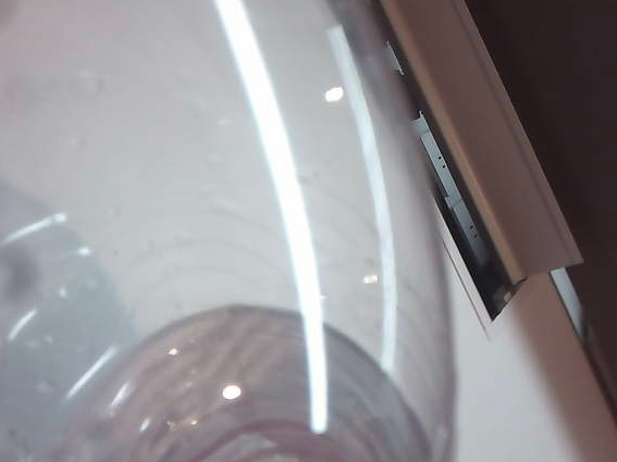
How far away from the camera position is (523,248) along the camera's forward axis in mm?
476

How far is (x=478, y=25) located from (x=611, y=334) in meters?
0.332

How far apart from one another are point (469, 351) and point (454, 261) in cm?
7.4

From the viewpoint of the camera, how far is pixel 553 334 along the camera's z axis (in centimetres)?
49.7

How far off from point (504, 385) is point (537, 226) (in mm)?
150

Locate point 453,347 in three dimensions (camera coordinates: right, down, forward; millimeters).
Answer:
(113, 91, 385)

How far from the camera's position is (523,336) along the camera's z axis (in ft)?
1.506

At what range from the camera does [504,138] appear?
45.4 centimetres

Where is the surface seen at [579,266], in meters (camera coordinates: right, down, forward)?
(0.270, 0.036, 0.495)

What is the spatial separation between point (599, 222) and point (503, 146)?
0.386ft

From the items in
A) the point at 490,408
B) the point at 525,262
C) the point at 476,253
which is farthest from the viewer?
the point at 525,262

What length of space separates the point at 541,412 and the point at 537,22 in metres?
0.346

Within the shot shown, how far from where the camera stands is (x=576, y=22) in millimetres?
418

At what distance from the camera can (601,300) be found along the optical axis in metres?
0.495

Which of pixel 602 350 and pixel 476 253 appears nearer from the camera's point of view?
pixel 476 253

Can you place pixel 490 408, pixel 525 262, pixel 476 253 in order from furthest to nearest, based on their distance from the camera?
pixel 525 262 > pixel 476 253 > pixel 490 408

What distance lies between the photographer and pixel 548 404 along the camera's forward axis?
0.455 metres

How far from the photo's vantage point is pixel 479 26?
0.450 meters

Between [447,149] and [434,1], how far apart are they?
13.2cm

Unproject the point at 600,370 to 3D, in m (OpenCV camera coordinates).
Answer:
(0.313, 0.150, 0.530)

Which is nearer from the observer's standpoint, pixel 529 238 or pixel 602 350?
pixel 529 238

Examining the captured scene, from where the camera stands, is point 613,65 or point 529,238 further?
point 529,238

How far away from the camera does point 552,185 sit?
47.7cm
